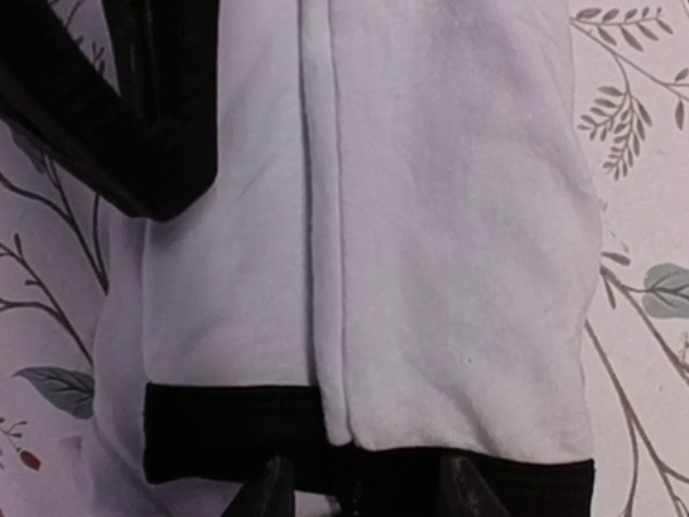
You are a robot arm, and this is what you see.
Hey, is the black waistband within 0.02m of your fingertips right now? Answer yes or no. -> no
